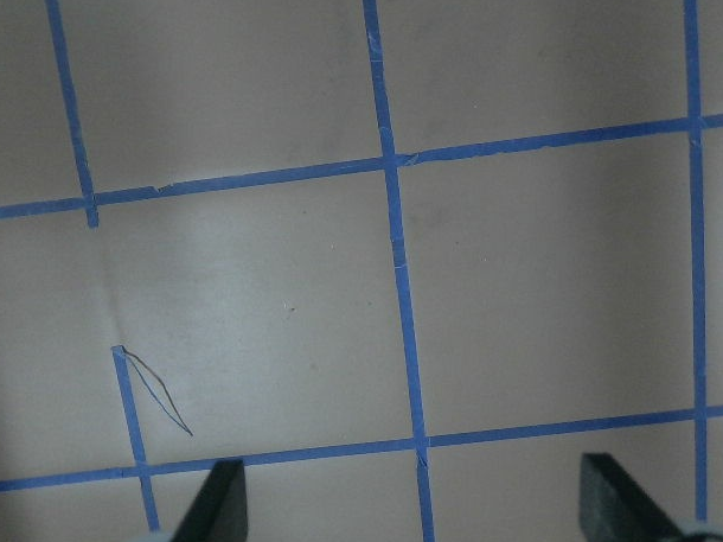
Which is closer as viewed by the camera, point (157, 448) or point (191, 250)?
point (191, 250)

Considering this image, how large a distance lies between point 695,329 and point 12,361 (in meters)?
0.577

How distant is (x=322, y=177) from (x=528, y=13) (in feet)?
0.651

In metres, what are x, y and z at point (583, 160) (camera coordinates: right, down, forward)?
(0.174, -0.087, 0.430)

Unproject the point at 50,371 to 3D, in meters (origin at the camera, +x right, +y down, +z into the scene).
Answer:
(-0.268, 0.087, 0.478)

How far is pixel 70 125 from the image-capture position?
44.1 cm

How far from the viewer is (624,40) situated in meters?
0.414

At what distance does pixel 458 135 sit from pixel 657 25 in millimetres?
169

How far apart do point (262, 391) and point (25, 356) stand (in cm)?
20.7

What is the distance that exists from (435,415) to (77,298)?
31.8 cm

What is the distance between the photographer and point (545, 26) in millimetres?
415

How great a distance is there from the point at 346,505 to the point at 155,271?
26.2 cm

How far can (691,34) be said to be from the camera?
0.411 meters

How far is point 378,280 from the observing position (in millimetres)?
453

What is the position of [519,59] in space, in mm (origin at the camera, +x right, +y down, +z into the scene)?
(121, -161, 419)

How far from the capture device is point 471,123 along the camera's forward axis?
1.407ft

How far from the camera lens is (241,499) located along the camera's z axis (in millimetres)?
141

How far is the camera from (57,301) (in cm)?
46.7

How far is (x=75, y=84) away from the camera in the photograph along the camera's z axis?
1.429 feet

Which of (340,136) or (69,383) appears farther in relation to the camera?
(69,383)
